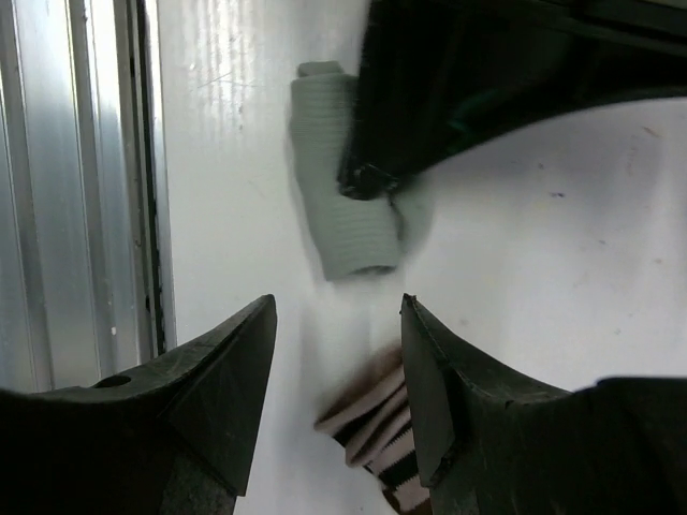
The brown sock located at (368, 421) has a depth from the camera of 7.6 inches.
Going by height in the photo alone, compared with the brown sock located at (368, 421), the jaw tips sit higher.
